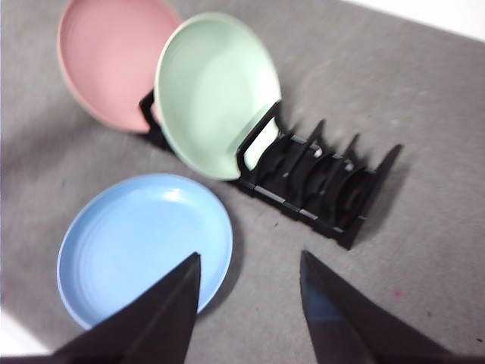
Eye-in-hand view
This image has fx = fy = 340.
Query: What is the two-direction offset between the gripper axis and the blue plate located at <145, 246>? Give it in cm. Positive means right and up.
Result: (-12.8, -15.5)
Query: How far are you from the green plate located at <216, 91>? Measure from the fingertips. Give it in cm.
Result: 37.0
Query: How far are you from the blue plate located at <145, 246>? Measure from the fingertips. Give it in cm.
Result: 32.9
